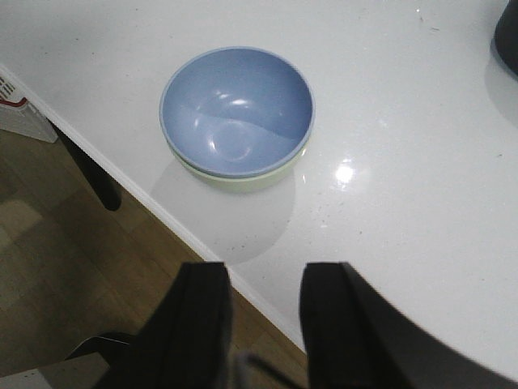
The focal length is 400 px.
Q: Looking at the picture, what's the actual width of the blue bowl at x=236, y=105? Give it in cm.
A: 13.3 cm
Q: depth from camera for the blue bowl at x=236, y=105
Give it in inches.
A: 15.9 in
